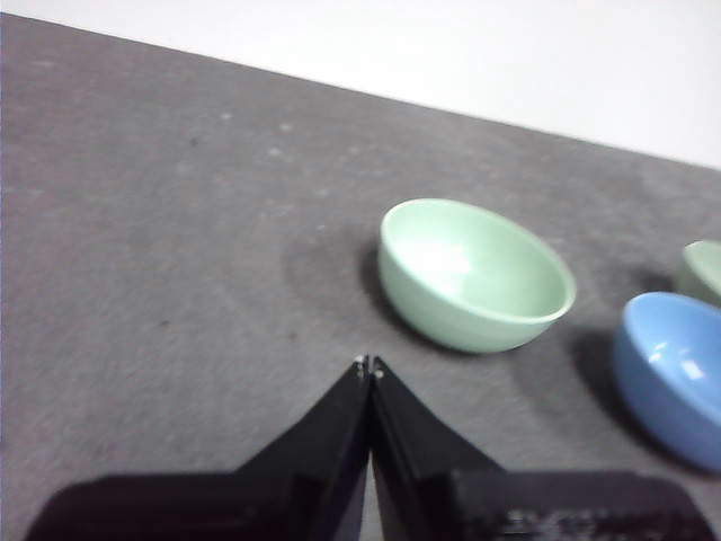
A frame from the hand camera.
From the image, the width of the top green bowl at (471, 278) is estimated at 5 in.
